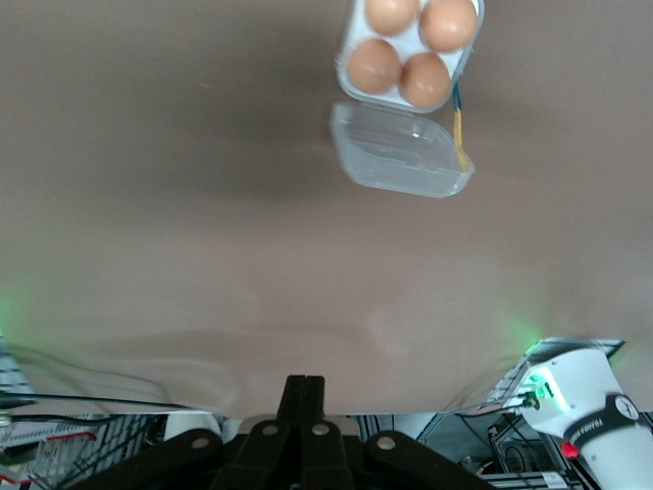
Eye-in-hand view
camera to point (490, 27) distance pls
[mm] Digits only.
343
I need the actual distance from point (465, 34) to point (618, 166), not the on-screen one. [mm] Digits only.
297
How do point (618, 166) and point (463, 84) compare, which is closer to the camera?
point (463, 84)
